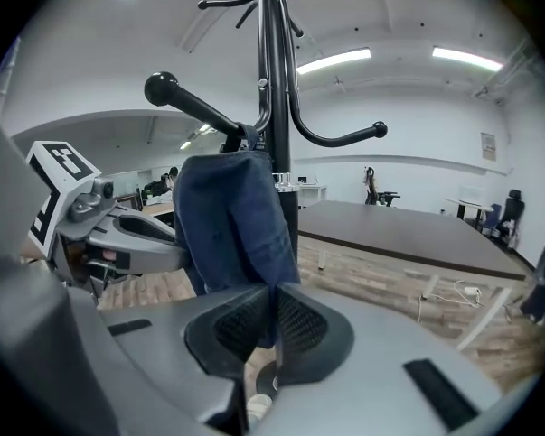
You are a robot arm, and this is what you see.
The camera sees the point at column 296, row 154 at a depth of 149.6 in.
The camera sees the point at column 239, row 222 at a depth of 4.1 in.
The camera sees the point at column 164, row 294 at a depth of 43.8 in.
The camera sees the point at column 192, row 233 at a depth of 4.0 in.
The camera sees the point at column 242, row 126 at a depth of 4.5 in.
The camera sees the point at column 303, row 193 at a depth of 155.5 in.
